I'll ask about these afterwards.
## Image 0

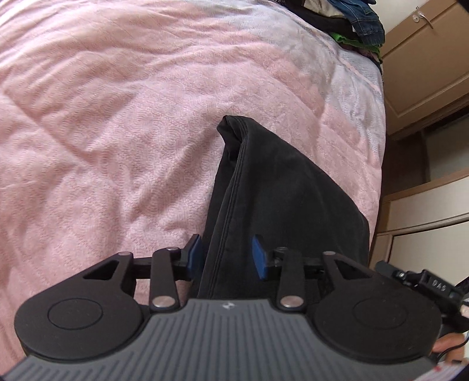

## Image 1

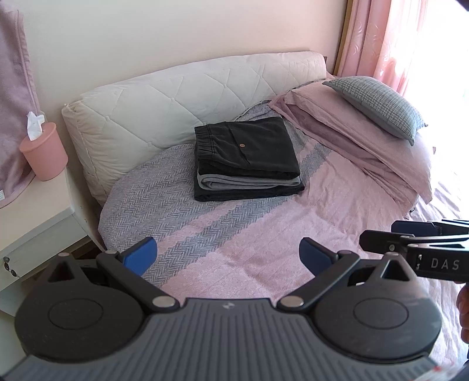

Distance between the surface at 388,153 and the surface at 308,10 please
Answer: 1068 mm
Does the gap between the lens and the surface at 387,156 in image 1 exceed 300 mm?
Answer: yes
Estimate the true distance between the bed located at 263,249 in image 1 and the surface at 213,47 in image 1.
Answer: 810 mm
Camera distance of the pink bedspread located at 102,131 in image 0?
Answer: 238 mm
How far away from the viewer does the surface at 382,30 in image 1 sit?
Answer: 1050 mm
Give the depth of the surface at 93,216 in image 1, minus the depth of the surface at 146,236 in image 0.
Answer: 534 mm
